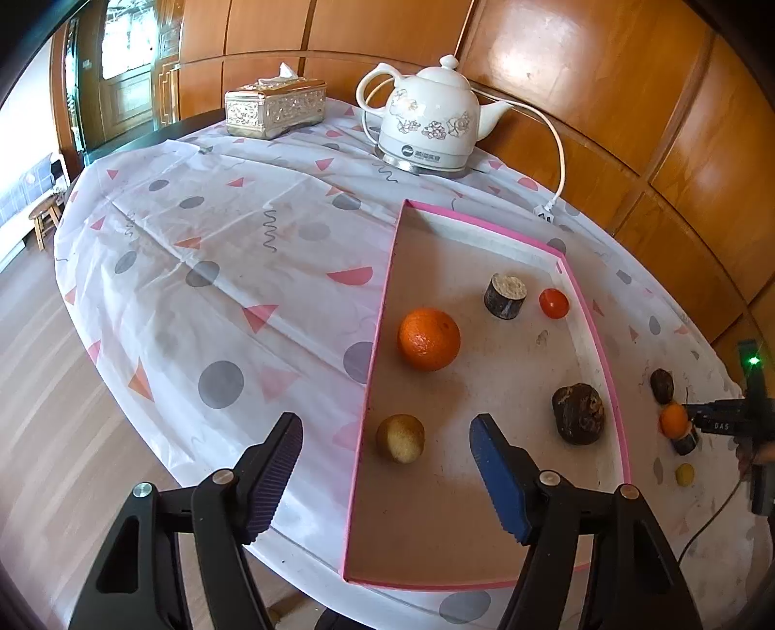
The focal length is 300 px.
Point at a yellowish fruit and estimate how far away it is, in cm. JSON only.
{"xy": [400, 438], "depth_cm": 13.8}
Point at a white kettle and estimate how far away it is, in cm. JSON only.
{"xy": [428, 121], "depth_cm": 32.4}
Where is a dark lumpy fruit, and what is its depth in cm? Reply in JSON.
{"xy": [578, 412], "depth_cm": 17.0}
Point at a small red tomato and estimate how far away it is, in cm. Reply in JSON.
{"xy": [554, 303], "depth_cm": 24.0}
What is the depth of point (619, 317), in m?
0.309
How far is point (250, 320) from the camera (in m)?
0.189
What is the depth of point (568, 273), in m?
0.265
